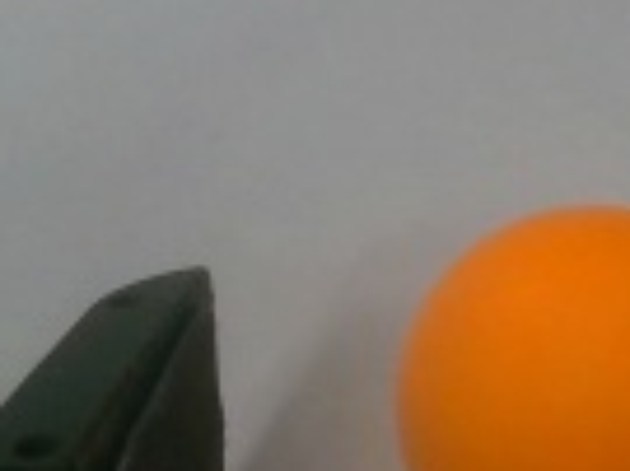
**Question:** What's the camera's distance to the small smooth orange plastic ball located at (599, 403)?
**Answer:** Approximately 0.09 metres

**Question:** What's the straight distance from the spot at (259, 263) over to the small smooth orange plastic ball located at (599, 403)?
**Answer:** Approximately 0.06 metres

**Question:** Compare the depth of the spot at (240, 398) and the spot at (590, 81); which is closer to the camera?
**Answer:** The spot at (240, 398)

**Question:** I'd like the distance from the camera to the spot at (273, 324).
**Answer:** Approximately 0.13 metres

**Question:** What's the depth of the spot at (67, 296) in this frame?
**Answer:** Approximately 0.14 metres

**Question:** distance the spot at (590, 81) and the spot at (240, 398)
**Answer:** Approximately 0.08 metres

